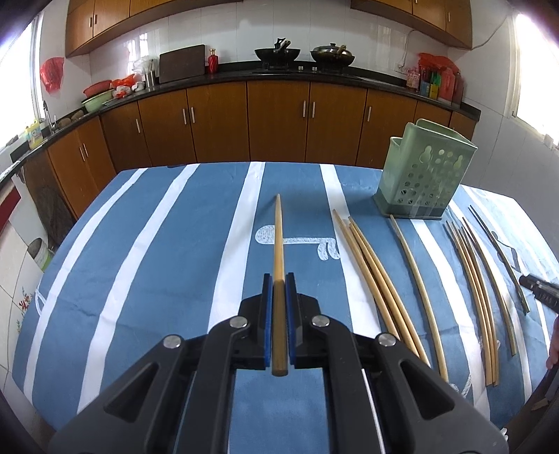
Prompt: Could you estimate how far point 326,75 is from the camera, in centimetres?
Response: around 104.0 cm

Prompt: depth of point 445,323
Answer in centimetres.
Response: around 16.0 cm

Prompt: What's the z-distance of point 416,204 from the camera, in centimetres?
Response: around 26.8 cm

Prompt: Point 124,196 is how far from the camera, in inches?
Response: around 12.4 in

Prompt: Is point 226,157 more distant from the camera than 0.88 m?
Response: yes

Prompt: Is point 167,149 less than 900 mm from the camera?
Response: no

